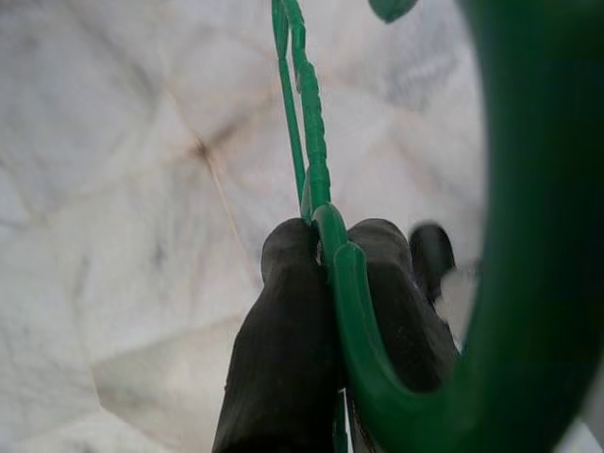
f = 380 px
Give me the direct distance from the point at 153,192 to the point at 152,158. Answer in centimeters.
6.3
the depth at the point at 325,311 in centimeters?
6.6
Next: the point at 380,179 or the point at 33,338, which is closer to the camera?
point at 380,179
